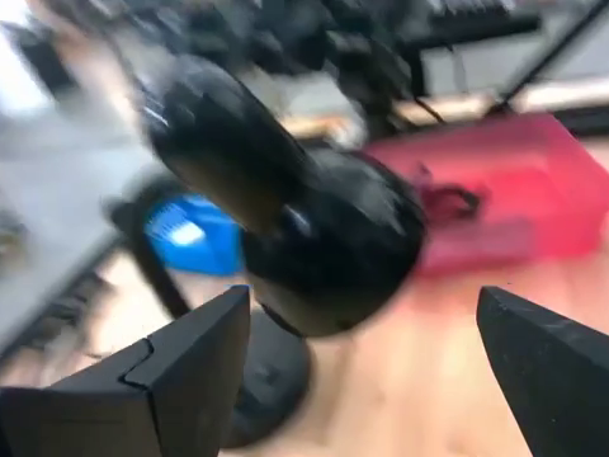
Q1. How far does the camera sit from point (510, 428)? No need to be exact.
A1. I'd say 29 cm.

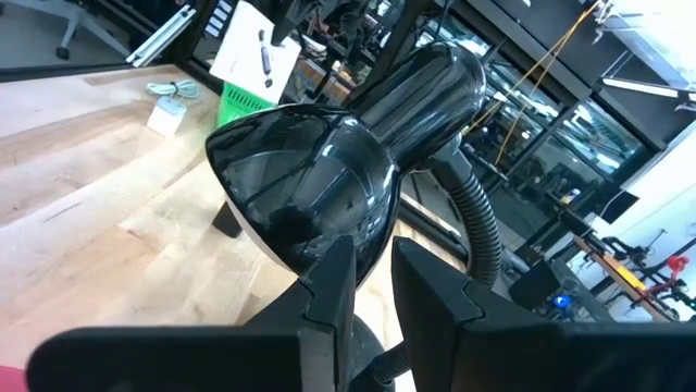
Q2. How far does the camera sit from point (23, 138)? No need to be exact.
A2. I'd say 32 cm.

